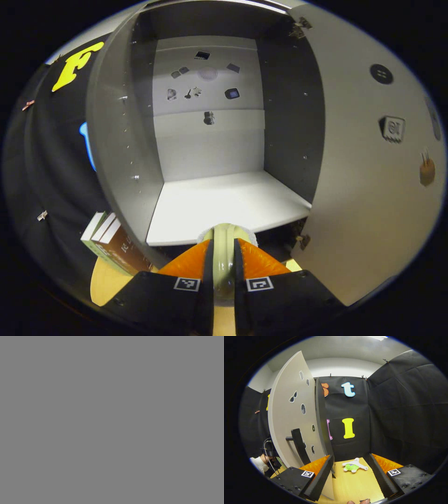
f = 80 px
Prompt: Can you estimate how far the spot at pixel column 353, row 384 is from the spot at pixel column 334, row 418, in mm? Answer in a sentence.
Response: The spot at pixel column 353, row 384 lies at a distance from the spot at pixel column 334, row 418 of about 408 millimetres.

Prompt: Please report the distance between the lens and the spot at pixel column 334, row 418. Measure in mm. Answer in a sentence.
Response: The range from the camera to the spot at pixel column 334, row 418 is 615 millimetres.

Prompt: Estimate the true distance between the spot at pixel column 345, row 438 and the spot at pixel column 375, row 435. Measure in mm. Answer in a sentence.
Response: In the real scene, the spot at pixel column 345, row 438 and the spot at pixel column 375, row 435 are separated by 267 millimetres, point to point.

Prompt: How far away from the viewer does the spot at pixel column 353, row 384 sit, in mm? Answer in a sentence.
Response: The spot at pixel column 353, row 384 is at a depth of 629 millimetres.

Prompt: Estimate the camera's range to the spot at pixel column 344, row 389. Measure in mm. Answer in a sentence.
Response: From the viewpoint of this photo, the spot at pixel column 344, row 389 is 617 millimetres away.

